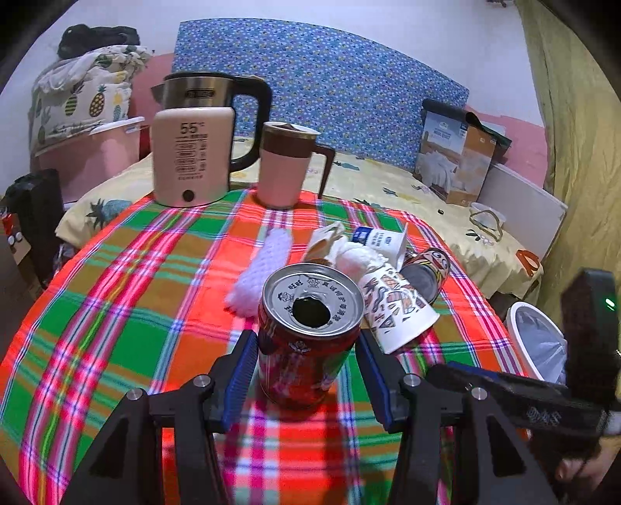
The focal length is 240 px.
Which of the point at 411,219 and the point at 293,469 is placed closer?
the point at 293,469

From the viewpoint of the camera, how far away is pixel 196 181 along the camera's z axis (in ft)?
1.045

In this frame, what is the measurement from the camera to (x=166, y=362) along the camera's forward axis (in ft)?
0.471

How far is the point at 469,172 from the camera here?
1.056 meters

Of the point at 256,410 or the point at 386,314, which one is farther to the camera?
the point at 386,314

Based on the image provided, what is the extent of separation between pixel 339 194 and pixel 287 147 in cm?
46.1

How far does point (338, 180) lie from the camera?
89.3 cm

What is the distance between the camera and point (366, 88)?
109.2 centimetres

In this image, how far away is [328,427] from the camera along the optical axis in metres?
0.135

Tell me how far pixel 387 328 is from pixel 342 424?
0.094m

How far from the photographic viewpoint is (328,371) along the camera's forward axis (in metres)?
0.112

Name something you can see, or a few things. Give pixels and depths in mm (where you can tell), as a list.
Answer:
- pink mug (284, 166): 335 mm
- cream electric kettle (190, 154): 288 mm
- white bin (538, 341)
- bright plaid tablecloth (127, 310): 165 mm
- patterned paper cup (399, 310): 203 mm
- torn carton (382, 238): 260 mm

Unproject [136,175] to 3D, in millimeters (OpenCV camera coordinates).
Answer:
(-554, -312, 579)

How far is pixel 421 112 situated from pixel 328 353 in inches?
66.87

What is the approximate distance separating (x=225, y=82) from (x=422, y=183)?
4.649 feet

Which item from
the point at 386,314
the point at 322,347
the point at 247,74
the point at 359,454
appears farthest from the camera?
the point at 247,74

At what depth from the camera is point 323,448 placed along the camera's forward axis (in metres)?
0.122

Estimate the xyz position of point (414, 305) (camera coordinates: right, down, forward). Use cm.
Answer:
(9.9, 3.1, 20.5)
